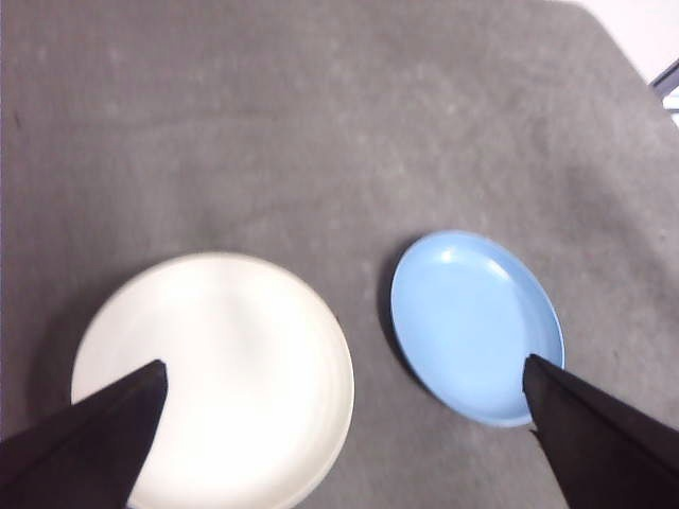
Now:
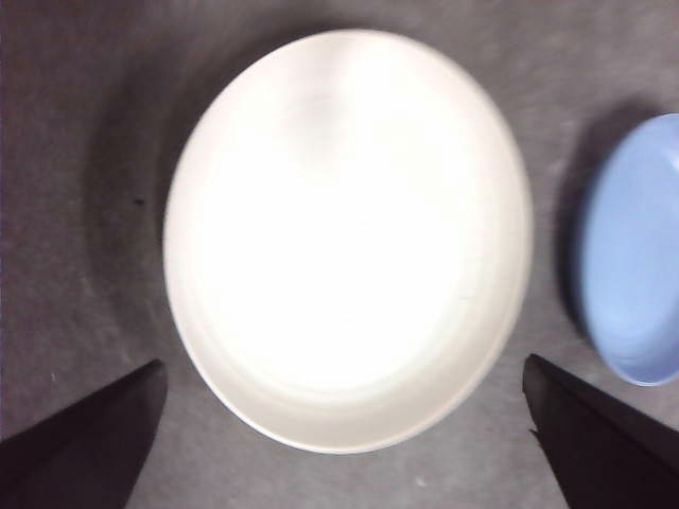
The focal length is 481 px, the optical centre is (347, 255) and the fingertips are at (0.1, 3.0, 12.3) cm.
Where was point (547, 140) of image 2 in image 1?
[354, 279]
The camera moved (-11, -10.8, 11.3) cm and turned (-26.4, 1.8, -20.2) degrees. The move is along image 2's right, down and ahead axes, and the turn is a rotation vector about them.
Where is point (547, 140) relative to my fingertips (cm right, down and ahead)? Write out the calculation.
In image 1: (354, 279)
Lens distortion: small
With the camera's turn undone = (354, 279) rotated by (26.4, -1.8, 20.2) degrees = (371, 49)
Disparity in x = 371 - 547 = -176 px
Pixels from centre = 371 - 347 = 24 px
Depth = (focal length * move right - pixels from centre * move ahead) / disparity = (481 * (-11) - 24 * 11.3) / (-176) = (-5291 - 271.2) / (-176) = -5562.2 / (-176) = 31.6 cm
Right of the camera = (x - centre x) * depth / focal length = (547 - 347) * 31.6 / 481 = 13.1 cm
Down from the camera = (y - centre y) * depth / focal length = (140 - 255) * 31.6 / 481 = -7.6 cm
From the fingertips = (right, down, depth) - fingertips = (13.1, -7.6, 31.6) - (0.1, 3.0, 12.3) = (13.0, -10.6, 19.3) cm
Between the fingers? no
